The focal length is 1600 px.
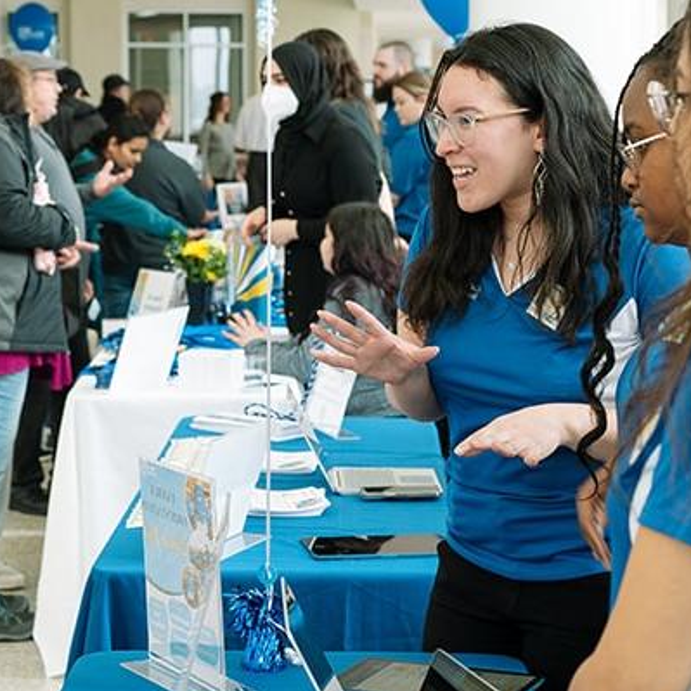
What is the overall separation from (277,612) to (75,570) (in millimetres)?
1951

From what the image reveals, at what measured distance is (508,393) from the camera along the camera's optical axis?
2.11 m

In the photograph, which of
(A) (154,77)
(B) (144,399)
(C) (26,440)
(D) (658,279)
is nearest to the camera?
(D) (658,279)

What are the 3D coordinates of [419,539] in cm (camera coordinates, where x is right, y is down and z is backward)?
(12, 32, -269)

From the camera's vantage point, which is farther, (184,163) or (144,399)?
(184,163)

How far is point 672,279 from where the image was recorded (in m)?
2.06

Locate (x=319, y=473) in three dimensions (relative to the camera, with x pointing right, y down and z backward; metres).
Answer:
(-0.05, 0.25, -3.19)

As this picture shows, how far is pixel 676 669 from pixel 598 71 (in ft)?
17.9

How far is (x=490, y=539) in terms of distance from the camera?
2082 mm

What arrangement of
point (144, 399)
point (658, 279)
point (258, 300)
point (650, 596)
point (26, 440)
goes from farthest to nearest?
point (26, 440)
point (258, 300)
point (144, 399)
point (658, 279)
point (650, 596)

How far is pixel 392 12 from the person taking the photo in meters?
25.5

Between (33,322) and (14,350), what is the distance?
0.32 ft

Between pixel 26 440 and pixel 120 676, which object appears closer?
pixel 120 676

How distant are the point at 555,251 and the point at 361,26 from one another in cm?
2069

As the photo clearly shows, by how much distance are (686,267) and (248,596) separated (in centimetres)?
72

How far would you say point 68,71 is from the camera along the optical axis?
664 centimetres

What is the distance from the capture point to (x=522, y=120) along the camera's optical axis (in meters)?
2.10

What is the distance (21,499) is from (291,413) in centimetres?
230

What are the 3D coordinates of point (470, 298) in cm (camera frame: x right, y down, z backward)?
(17, -6, -216)

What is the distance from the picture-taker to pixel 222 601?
2039 millimetres

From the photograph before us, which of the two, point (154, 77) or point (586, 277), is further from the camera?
point (154, 77)

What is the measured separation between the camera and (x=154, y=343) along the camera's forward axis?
4.11 m

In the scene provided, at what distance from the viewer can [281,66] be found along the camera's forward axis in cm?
481
